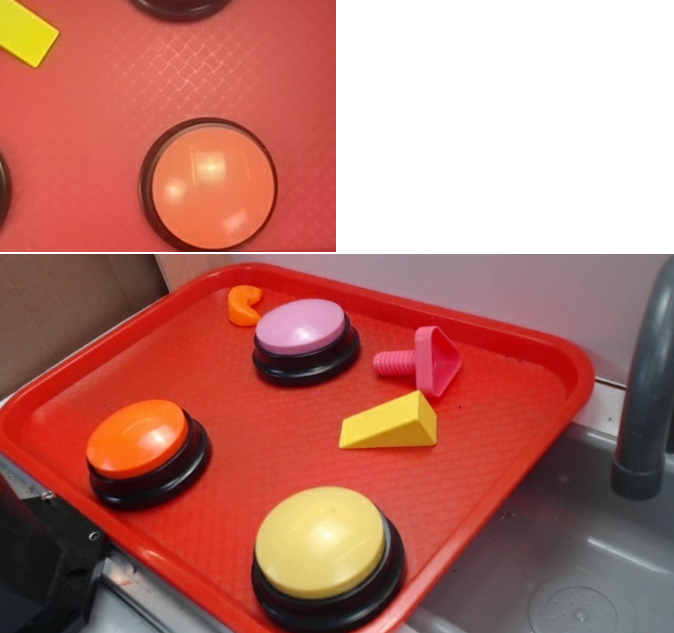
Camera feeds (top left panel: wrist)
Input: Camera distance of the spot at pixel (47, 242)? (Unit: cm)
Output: 27.2 centimeters
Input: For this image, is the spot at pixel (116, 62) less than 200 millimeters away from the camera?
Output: no
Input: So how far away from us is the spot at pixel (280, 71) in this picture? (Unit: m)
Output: 0.292 meters
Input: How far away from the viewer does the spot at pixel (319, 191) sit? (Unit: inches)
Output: 11.1 inches
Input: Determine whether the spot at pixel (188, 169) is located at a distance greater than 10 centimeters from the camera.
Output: yes
